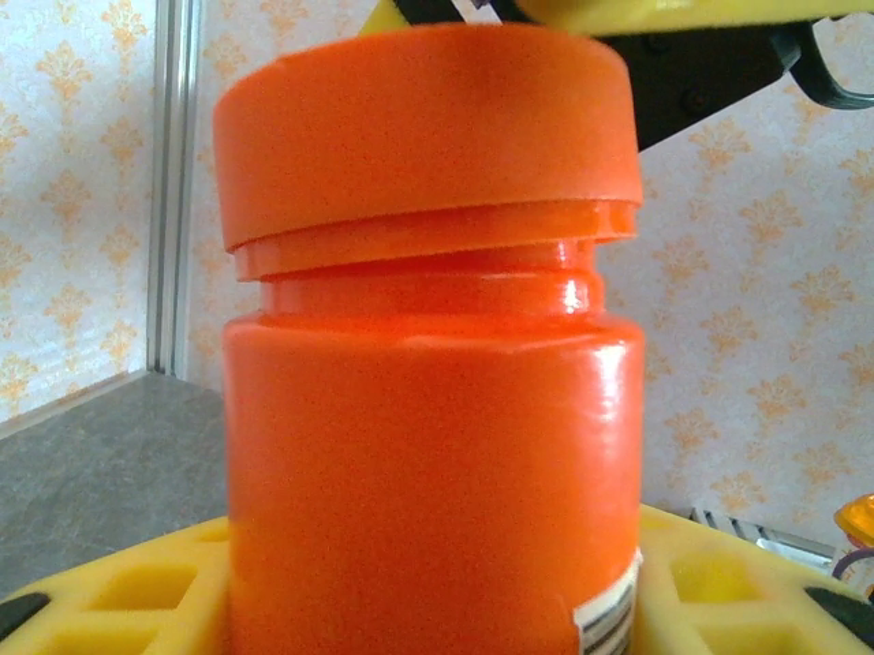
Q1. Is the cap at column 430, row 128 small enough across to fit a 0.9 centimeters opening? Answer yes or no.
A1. no

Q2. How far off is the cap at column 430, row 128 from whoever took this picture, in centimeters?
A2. Around 4.7 centimeters.

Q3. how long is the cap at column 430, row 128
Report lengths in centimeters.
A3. Best guess, 4.5 centimeters.

